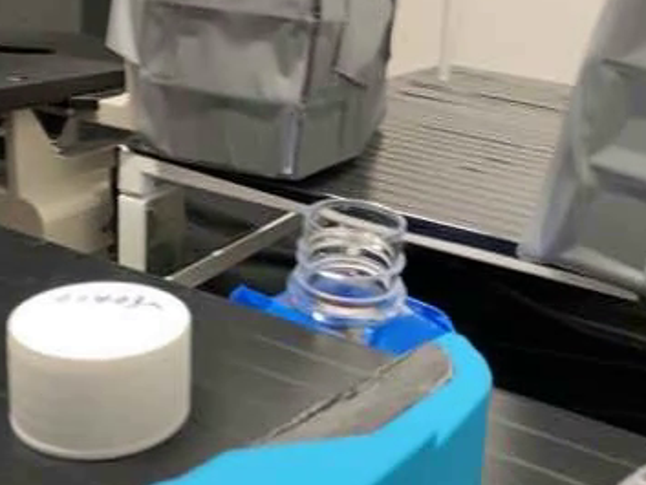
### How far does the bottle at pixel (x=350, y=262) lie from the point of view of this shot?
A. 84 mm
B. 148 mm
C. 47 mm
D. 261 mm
D

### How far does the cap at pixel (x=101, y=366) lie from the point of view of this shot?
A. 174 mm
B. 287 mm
A

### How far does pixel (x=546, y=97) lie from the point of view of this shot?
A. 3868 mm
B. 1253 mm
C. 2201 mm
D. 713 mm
D

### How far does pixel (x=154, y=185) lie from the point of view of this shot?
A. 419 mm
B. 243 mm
A

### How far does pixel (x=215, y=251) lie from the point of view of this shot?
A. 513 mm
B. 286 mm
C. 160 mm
A

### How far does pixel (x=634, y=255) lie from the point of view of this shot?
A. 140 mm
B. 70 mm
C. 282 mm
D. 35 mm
C

